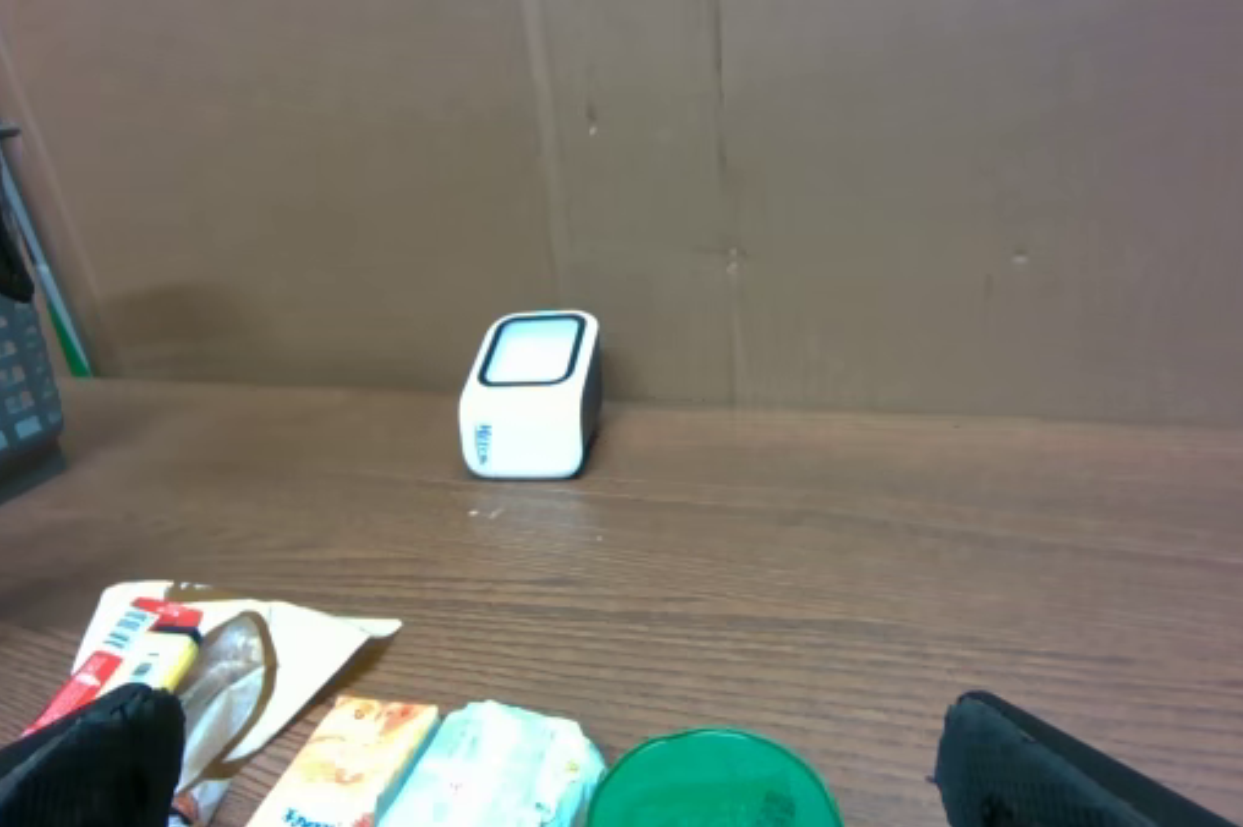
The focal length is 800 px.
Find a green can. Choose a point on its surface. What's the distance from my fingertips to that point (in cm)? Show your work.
Where the fingertips would meet: at (560, 729), depth ≈ 9.5 cm
Green can: at (713, 808), depth ≈ 20.5 cm
Forward = object depth − fingertip depth = 20.5 − 9.5 = 11.0 cm
Right of the fingertips ≈ 3.9 cm
Down from the fingertips ≈ 6.2 cm
Straight-line distance = √(forward² + right² + down²) = √(11.0² + 3.9² + 6.2²) = 13.2 cm
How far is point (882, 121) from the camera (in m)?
0.516
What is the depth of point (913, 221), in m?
0.534
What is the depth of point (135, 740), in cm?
8.7
